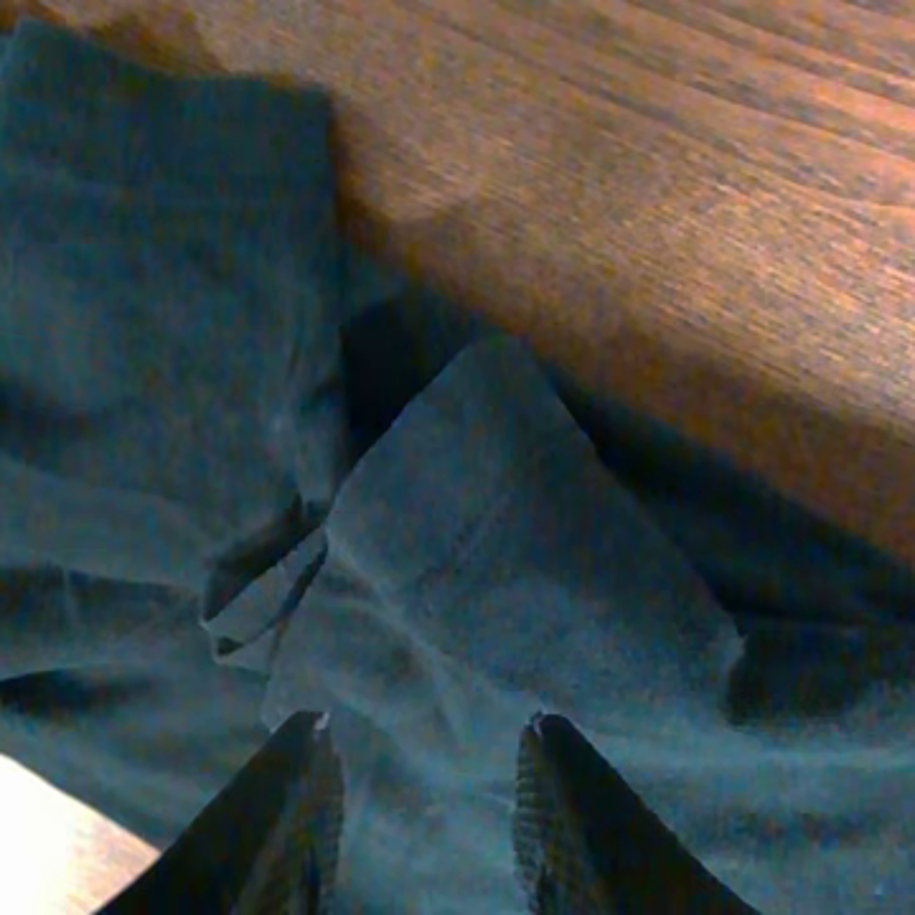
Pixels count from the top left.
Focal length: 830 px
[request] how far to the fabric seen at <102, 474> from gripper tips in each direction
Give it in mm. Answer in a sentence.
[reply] It's 62 millimeters left, 3 millimeters up and 69 millimeters forward.
